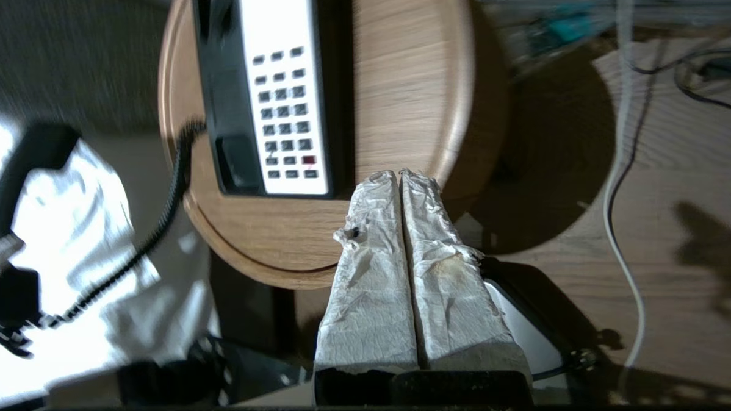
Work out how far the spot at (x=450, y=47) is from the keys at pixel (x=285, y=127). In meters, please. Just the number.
0.153

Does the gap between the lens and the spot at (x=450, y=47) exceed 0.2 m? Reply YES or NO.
YES.

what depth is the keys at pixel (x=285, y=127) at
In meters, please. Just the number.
0.346

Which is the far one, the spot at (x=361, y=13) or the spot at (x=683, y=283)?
spot at (x=683, y=283)

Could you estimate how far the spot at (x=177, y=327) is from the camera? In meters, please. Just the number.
0.849

